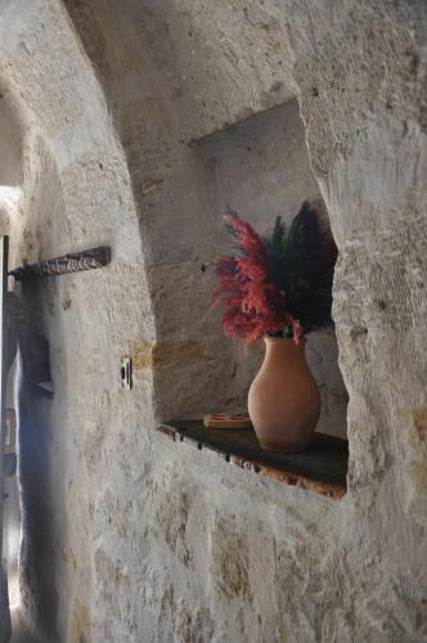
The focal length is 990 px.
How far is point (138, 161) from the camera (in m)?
2.904
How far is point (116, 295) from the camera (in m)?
3.153
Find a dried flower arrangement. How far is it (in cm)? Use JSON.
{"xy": [277, 278], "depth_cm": 246.6}
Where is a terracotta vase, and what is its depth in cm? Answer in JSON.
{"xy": [284, 398], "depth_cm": 243.4}
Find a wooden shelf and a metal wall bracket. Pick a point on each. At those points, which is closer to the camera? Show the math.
Wooden shelf: pixel (272, 463), depth ≈ 233.7 cm
Metal wall bracket: pixel (64, 264), depth ≈ 335.8 cm
Comparison: 233.7 < 335.8
Closer to the camera: wooden shelf
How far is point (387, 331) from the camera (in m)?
2.001
